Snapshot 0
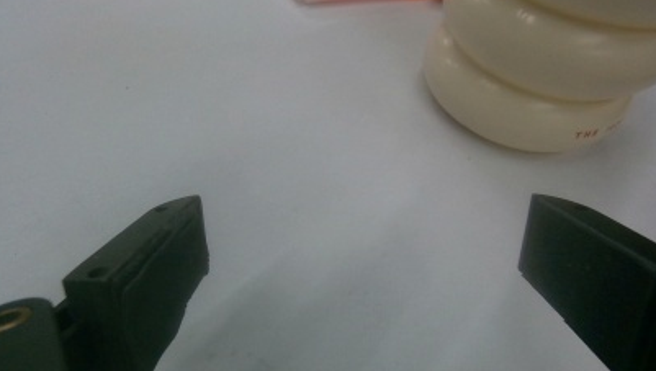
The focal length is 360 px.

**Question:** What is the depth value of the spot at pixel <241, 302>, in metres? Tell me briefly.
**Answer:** I'd say 0.123 m.

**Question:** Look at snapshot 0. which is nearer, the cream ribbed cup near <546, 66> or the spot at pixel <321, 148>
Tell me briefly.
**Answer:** Should be the cream ribbed cup near <546, 66>.

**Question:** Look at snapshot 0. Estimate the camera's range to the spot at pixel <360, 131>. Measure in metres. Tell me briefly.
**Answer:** Depth: 0.176 m.

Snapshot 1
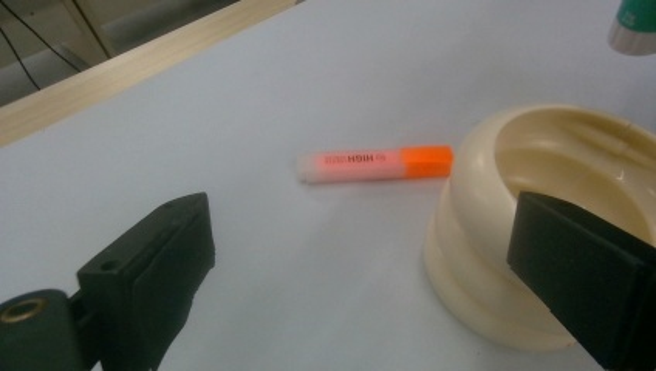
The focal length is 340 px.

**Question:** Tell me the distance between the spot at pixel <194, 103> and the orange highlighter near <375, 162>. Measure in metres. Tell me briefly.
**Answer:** Straight line: 0.183 m.

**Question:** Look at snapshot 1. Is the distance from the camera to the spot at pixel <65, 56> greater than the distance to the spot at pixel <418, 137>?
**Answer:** Yes.

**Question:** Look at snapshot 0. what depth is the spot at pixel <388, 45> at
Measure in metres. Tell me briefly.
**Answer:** About 0.223 m from the camera.

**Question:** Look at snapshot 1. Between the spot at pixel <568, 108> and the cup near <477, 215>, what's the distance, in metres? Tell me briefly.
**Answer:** I'd say 0.076 m.

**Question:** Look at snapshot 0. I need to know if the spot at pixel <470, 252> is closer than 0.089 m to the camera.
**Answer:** No.

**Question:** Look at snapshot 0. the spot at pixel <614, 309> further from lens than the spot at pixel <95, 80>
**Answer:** No.

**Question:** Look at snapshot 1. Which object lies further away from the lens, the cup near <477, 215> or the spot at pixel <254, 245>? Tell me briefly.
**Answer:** The spot at pixel <254, 245>.

